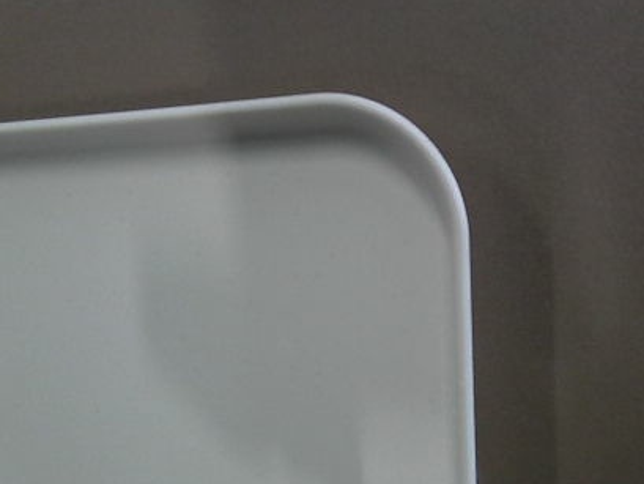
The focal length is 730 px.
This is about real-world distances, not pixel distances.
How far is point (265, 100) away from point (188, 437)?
0.10m

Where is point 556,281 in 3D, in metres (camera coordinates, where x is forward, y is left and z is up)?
(0.169, -0.056, -0.009)

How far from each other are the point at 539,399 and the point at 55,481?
0.15 meters

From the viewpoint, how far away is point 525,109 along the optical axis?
0.555ft

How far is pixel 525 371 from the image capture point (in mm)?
173

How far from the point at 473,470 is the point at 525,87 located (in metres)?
0.09

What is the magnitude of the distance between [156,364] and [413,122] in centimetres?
9.9

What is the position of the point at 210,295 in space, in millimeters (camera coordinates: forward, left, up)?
(200, 30, -15)

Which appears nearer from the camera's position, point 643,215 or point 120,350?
point 643,215

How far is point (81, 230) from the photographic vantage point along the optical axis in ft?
0.70

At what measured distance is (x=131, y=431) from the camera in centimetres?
21.4

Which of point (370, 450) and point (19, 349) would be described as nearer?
point (370, 450)

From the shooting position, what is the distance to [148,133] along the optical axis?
0.655ft

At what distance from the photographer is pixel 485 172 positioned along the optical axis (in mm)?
174

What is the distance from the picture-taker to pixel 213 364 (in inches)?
7.95

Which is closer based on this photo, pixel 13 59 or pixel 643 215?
pixel 643 215

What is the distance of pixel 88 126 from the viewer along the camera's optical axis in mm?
204

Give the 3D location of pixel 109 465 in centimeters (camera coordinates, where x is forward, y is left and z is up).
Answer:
(21.8, 6.2, -6.6)

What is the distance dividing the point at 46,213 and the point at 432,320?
0.12 meters

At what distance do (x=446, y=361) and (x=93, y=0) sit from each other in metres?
0.14

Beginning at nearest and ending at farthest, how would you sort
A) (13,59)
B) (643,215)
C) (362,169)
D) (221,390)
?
(643,215) → (362,169) → (221,390) → (13,59)

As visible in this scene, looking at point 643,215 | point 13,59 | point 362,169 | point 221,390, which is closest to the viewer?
point 643,215

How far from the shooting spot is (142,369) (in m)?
0.21
